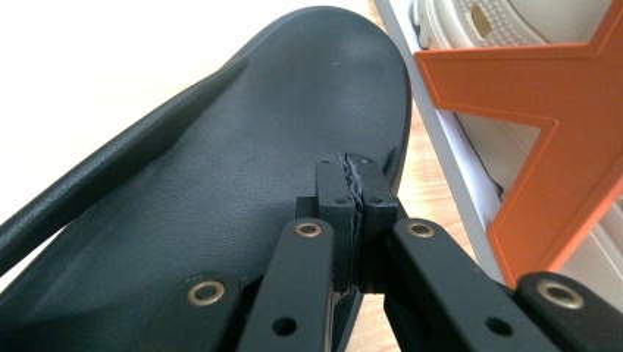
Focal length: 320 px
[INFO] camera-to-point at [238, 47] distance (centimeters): 16.7
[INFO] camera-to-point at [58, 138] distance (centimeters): 13.0
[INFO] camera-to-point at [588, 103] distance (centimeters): 10.9
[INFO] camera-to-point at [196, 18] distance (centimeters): 16.7
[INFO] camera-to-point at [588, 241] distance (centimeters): 13.8
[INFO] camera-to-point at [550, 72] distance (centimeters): 11.9
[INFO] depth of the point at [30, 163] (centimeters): 12.5
